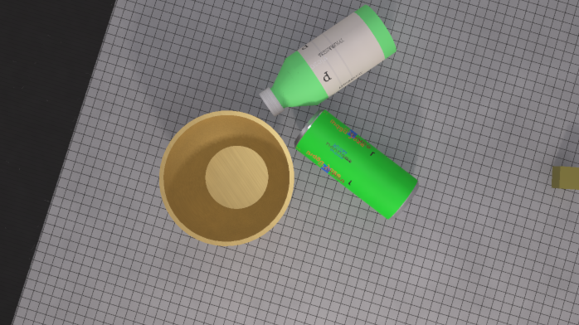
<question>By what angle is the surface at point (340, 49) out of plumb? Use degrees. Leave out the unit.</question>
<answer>88</answer>
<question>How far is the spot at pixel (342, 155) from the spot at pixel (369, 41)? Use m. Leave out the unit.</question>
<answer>0.121</answer>
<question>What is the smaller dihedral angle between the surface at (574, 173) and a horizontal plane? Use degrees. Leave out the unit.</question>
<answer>0</answer>
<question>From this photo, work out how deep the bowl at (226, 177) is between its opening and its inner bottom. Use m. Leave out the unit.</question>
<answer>0.065</answer>
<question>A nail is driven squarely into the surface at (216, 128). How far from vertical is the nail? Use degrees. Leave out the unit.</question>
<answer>65</answer>
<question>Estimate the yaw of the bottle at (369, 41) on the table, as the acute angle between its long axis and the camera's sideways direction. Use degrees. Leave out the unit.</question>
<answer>34</answer>
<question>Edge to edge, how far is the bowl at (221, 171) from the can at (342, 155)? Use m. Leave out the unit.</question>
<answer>0.014</answer>
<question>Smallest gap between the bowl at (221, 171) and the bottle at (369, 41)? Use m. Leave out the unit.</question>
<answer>0.018</answer>
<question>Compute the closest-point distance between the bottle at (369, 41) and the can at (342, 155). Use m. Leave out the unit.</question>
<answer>0.006</answer>
